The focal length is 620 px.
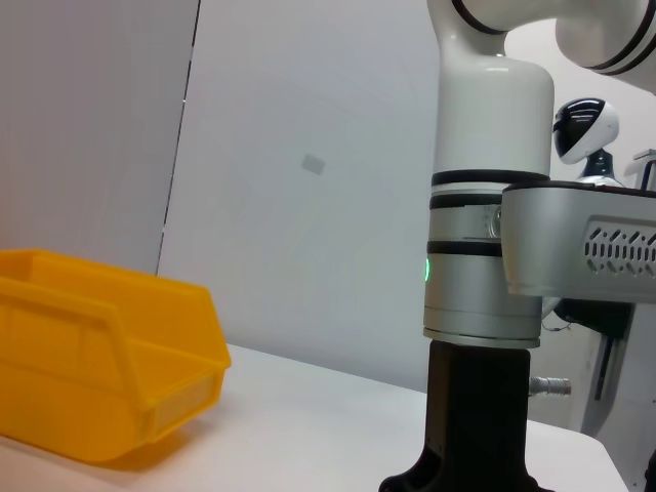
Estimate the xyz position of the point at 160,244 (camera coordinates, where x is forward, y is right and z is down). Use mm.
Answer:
(899, -231, -6)

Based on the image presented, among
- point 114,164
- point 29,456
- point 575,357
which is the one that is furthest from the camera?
point 575,357

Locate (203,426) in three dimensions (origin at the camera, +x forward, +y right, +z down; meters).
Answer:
(0.562, -0.105, 0.160)

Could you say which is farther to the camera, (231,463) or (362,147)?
(362,147)

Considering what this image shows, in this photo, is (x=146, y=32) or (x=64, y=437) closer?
(x=64, y=437)

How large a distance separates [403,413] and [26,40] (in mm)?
533

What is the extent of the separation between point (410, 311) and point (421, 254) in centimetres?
7.8

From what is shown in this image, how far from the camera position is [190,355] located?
556 millimetres

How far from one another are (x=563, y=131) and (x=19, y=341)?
1917mm

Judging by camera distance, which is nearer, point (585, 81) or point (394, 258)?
point (394, 258)

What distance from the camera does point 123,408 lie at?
0.433 metres

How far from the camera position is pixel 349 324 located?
2.819 feet

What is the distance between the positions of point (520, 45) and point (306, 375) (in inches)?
72.74

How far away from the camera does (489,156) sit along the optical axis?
32.6 centimetres

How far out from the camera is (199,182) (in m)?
0.883

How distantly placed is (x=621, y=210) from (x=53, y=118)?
0.537 metres

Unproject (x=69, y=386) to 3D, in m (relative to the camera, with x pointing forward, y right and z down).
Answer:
(0.446, -0.178, 0.098)

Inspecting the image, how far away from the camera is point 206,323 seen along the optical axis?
21.77 inches

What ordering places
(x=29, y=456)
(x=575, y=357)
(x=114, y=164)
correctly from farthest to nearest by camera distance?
1. (x=575, y=357)
2. (x=114, y=164)
3. (x=29, y=456)

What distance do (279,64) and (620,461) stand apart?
1.789 m

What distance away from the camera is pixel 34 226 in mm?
632

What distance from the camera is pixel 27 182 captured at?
61.0cm

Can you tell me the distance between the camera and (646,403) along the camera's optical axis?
1954 millimetres
